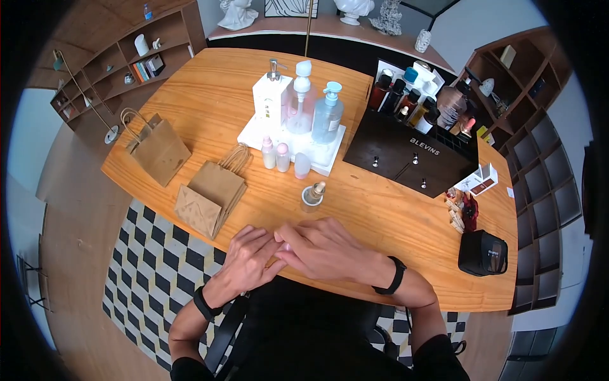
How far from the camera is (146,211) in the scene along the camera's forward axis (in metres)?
1.074

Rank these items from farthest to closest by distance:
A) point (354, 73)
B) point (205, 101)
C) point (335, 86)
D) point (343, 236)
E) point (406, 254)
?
point (354, 73)
point (205, 101)
point (406, 254)
point (335, 86)
point (343, 236)

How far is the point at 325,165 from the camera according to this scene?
0.460m

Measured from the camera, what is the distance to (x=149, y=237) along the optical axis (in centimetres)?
104.2

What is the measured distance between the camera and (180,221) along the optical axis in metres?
0.404

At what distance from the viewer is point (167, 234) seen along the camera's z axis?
1068mm

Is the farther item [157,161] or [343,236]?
[157,161]

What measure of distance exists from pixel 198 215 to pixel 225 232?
0.237ft

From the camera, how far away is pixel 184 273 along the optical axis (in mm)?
983

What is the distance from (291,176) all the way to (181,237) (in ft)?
3.416

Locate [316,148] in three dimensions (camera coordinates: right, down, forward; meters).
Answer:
(0.037, -0.105, 0.484)

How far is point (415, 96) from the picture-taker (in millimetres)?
308

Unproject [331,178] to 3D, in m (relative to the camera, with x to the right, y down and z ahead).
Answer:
(0.072, -0.028, 0.473)

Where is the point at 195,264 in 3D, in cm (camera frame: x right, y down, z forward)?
(-66.7, 46.5, 102.3)

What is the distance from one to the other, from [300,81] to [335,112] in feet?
0.358

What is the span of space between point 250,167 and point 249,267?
10.67 inches

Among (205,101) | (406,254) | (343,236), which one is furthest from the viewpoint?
(205,101)

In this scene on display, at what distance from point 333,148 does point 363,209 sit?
0.169m

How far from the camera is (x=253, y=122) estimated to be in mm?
489

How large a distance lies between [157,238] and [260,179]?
1150 mm

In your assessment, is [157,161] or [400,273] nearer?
[400,273]

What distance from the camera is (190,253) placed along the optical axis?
104.3 cm
